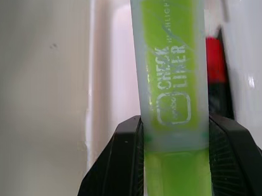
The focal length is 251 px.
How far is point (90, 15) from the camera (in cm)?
17.4
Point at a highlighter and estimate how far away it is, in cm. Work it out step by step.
Position in the image: (170, 101)
Edges: (138, 91), (207, 87)
Apparent size = sqrt((207 - 138)**2 + (91 - 87)**2) = 69 px
True size ~ 2.4 cm
Distance = focal length * true size / apparent size = 251 * 2.4 / 69 = 8.7 cm
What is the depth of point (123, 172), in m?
0.07
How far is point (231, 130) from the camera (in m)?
0.08
